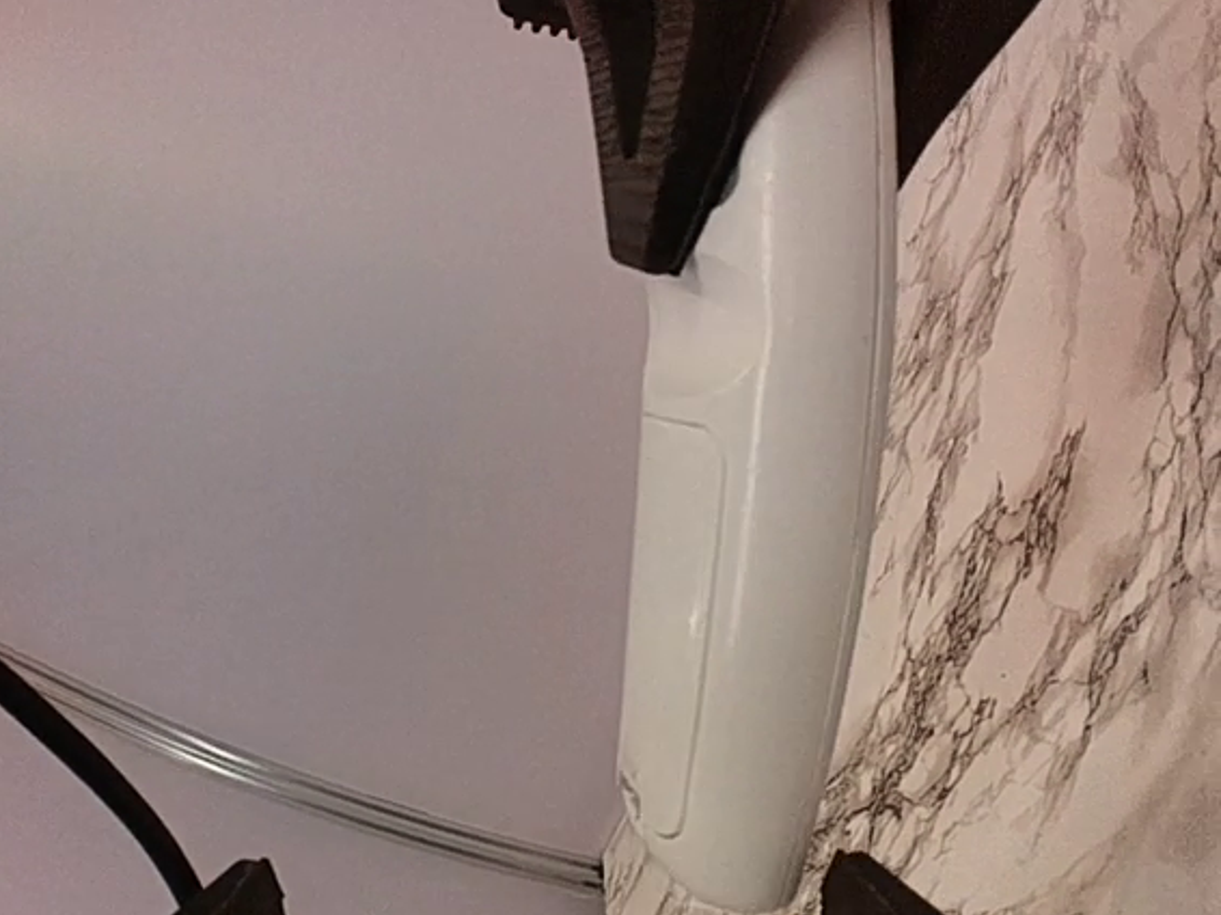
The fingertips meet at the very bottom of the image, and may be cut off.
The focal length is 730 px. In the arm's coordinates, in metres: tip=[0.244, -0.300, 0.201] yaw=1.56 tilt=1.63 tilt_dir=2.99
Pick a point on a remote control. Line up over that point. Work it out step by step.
Remote control: at (756, 493)
Spot straight below the gripper: below the image
Offset right in the image ≈ 0.063 m
Offset up in the image ≈ 0.003 m
Image right, in the arm's axes = (cos(yaw), sin(yaw)) = (cos(1.56), sin(1.56)) = (0.011, 1.000)
Image up, in the arm's axes = (-sin(yaw), cos(yaw)) = (-1.000, 0.011)
Move = offset right × image right + offset up × image up = 0.063 × (0.011, 1.000) + 0.003 × (-1.000, 0.011) = (-0.002, 0.063) m
Target = tip + move = (0.244, -0.300) + (-0.002, 0.063) = (0.242, -0.237) m
Distance to move = √((-0.002)² + 0.063²) = 0.063 m
Lined up before the move (within 0.02 m)? 0.063 ≥ 0.02, so no
